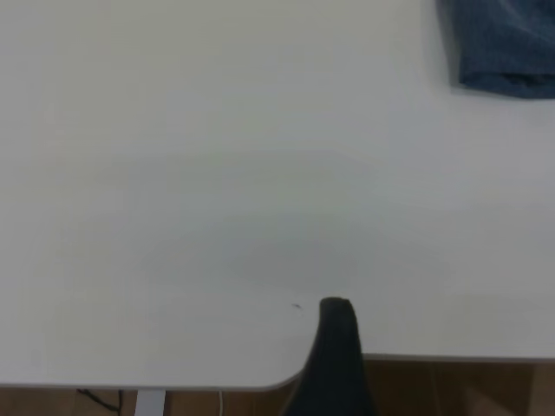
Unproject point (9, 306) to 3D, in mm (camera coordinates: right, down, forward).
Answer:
(-196, 66, 384)

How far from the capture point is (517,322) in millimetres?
380

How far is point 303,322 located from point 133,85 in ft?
0.922

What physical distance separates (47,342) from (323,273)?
199 millimetres

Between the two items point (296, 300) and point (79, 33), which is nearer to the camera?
point (296, 300)

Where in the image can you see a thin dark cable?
[106,406]

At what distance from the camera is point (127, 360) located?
1.190 feet

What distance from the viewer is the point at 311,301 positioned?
1.261ft

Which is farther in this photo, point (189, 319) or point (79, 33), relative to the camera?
point (79, 33)

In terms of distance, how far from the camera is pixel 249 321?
0.377 metres

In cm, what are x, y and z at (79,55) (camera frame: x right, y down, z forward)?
(-19.8, -15.5, 52.1)

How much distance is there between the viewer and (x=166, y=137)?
47.0cm

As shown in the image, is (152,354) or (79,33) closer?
(152,354)

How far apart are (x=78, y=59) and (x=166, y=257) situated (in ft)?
0.793

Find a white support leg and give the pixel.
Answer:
(150, 402)

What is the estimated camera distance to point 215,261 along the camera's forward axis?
402 millimetres

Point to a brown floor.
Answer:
[450,385]

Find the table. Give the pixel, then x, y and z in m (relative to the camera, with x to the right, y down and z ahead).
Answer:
(174, 172), at (-0.092, -0.035, 0.449)

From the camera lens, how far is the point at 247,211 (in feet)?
1.406

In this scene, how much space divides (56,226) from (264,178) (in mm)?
167

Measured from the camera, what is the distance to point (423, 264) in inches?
15.82
